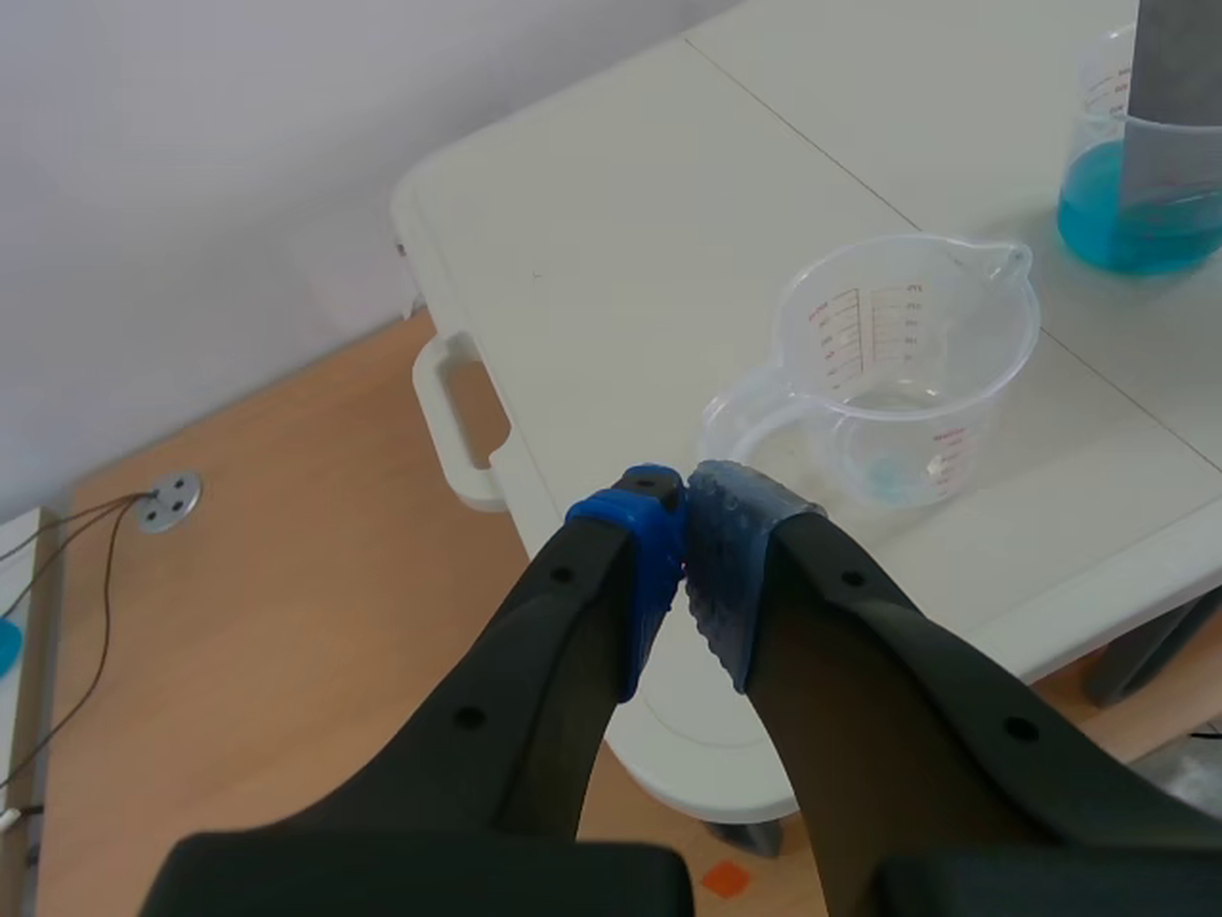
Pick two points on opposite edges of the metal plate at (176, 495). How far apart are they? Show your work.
Actual span: about 7.4 cm
Edge pixels: (141, 529), (196, 473)
Apparent span = sqrt((196 - 141)^2 + (529 - 473)^2) = 78 px
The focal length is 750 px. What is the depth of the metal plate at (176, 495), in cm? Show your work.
Depth = focal length * actual span / apparent span = 750 * 7.4 / 78 = 71.2 cm
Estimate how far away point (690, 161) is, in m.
0.503
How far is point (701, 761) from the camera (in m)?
0.285
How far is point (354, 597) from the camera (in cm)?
63.2
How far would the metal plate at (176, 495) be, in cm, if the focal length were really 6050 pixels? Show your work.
Depth = focal length * actual span / apparent span = 6050 * 7.4 / 78 = 574.0 cm
